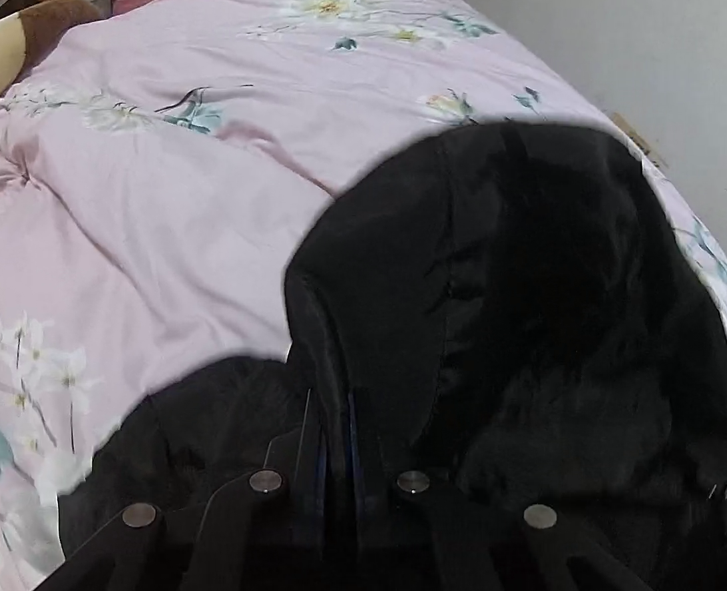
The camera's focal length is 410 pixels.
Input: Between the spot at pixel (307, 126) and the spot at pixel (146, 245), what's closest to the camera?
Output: spot at pixel (146, 245)
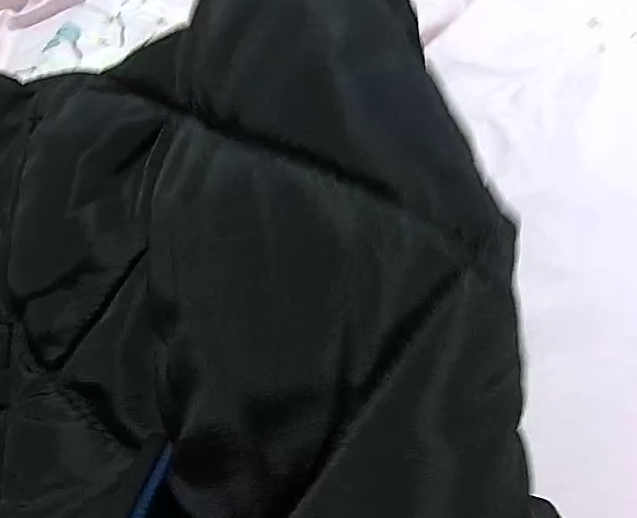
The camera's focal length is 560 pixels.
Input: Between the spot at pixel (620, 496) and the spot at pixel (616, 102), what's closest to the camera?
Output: spot at pixel (620, 496)
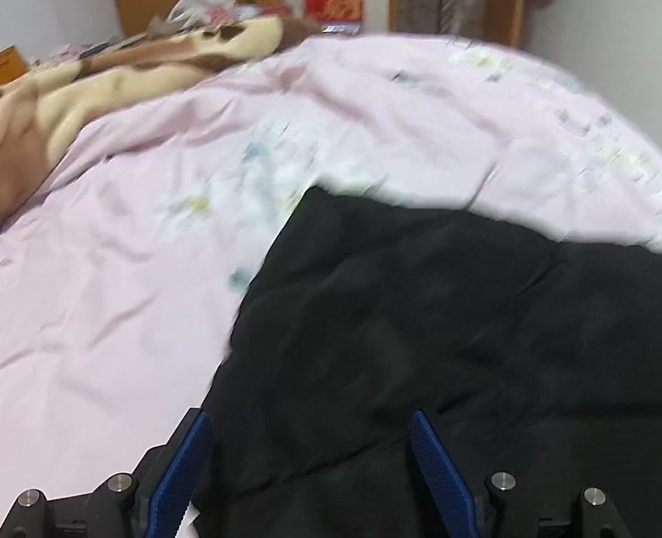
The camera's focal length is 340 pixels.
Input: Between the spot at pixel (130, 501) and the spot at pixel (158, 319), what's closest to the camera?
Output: spot at pixel (130, 501)
